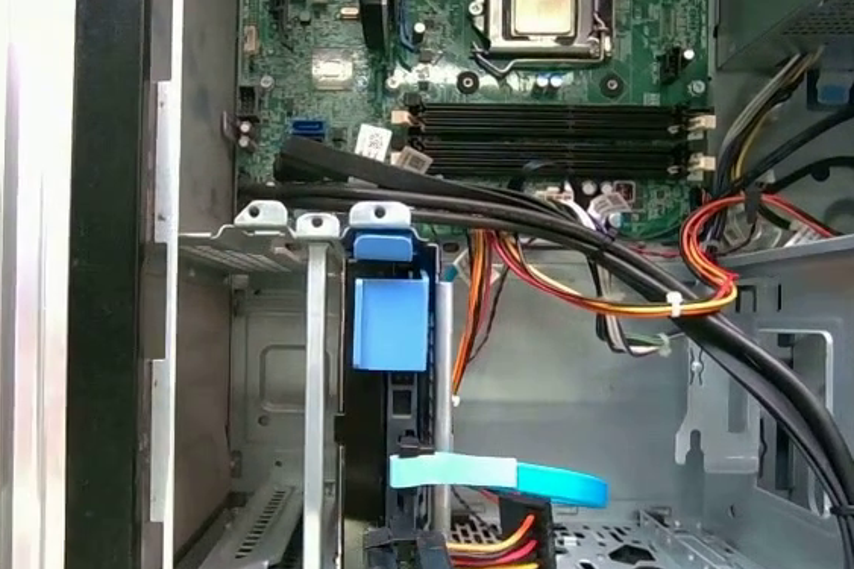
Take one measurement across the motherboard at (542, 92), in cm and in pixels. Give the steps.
True size ~ 24.2 cm
Opposite edges: (240, 92), (709, 92)
Size in pixels = 709 - 240 = 469 px
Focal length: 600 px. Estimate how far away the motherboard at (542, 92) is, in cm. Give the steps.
Depth = focal length * true size / size in pixels = 600 * 24.2 / 469 = 31.0 cm
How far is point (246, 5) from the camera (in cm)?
31.5
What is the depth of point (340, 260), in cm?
18.5
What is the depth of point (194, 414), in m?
0.256
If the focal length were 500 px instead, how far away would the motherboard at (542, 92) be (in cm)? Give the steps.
Depth = focal length * true size / size in pixels = 500 * 24.2 / 469 = 25.8 cm
